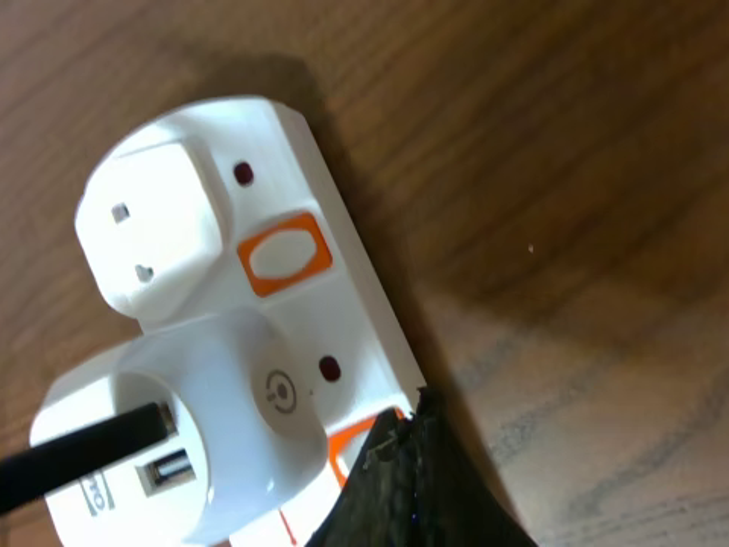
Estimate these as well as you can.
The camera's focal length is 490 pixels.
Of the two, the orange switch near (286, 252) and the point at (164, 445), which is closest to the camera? Pretty sure it's the point at (164, 445).
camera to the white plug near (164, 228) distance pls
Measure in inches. Somewhere near 5.2 inches.
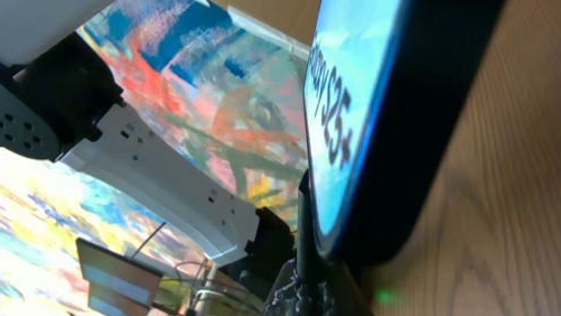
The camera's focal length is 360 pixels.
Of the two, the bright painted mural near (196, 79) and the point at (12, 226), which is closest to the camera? Pretty sure it's the bright painted mural near (196, 79).
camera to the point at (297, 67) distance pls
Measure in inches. Somewhere near 36.1 inches.
